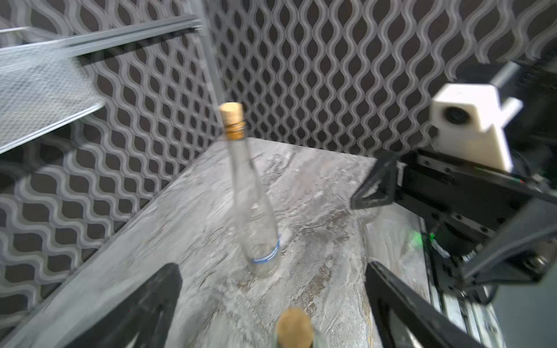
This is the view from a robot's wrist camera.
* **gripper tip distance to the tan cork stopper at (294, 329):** 5 centimeters
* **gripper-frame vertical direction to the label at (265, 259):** down
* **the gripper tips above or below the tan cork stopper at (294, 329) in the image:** above
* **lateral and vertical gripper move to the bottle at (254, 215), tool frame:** 3 centimeters left / 11 centimeters down
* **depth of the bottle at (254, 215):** 30 centimeters
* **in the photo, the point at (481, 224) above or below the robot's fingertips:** above
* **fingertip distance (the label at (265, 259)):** 28 centimeters
